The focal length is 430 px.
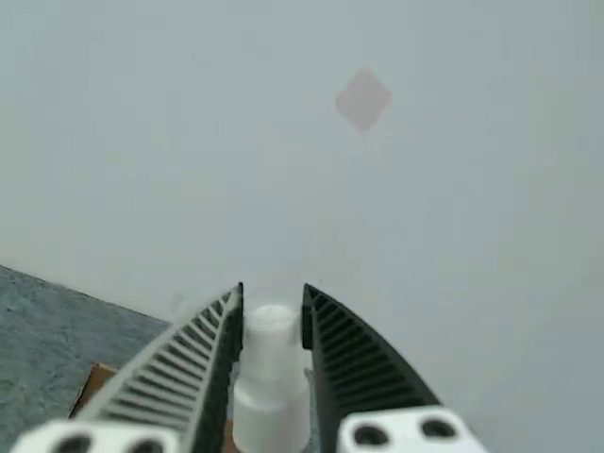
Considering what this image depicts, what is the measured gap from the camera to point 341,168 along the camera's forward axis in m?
0.525

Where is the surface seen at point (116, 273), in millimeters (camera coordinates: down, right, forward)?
(49, -220, 509)

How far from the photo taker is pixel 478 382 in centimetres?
71.8

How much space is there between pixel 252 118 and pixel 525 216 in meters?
0.410

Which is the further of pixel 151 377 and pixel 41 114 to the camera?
pixel 41 114

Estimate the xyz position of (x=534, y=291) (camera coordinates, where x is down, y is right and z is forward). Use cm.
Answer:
(9.1, 36.1, 66.1)

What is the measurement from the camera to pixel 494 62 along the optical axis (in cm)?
51.9

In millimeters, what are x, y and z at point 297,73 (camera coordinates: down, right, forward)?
(-180, -3, 483)

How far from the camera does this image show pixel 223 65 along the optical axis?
0.457 meters

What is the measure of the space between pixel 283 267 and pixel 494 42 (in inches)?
14.76

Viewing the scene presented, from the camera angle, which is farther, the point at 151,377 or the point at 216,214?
the point at 216,214

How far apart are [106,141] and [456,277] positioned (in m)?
0.499

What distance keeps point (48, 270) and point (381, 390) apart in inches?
19.99

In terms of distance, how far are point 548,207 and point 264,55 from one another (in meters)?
0.447

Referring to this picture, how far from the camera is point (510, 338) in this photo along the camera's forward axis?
689 mm

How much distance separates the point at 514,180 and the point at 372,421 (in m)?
0.594

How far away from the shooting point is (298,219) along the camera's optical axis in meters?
0.538

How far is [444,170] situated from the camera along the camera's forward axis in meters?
0.564

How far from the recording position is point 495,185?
0.585 m

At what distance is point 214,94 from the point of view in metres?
0.463
